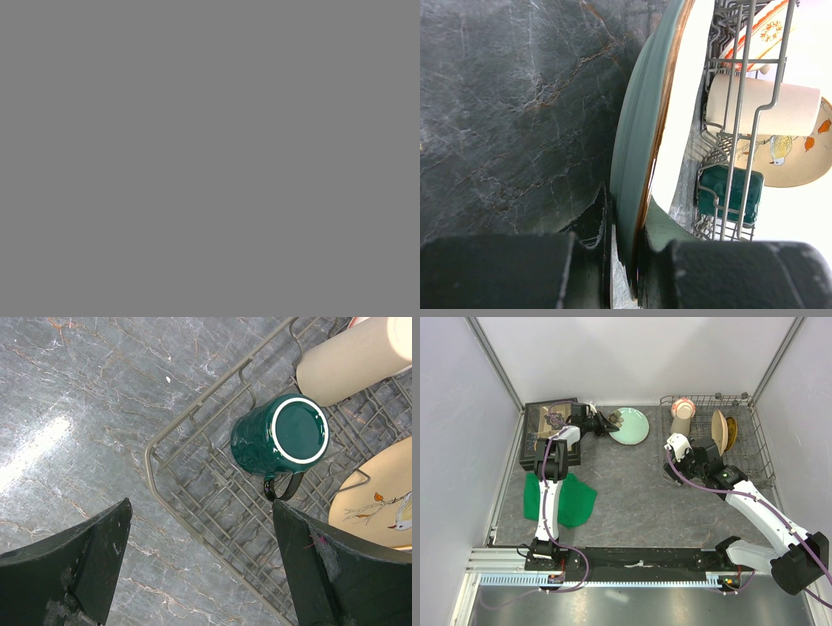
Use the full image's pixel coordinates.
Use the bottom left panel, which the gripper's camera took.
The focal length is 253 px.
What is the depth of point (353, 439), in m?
0.39
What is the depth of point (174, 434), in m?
0.32
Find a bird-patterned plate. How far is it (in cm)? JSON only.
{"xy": [379, 503], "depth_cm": 32.0}
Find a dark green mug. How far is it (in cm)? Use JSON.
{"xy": [281, 436], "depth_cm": 25.3}
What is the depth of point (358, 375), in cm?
28.7
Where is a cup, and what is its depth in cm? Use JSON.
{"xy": [348, 361], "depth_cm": 28.4}
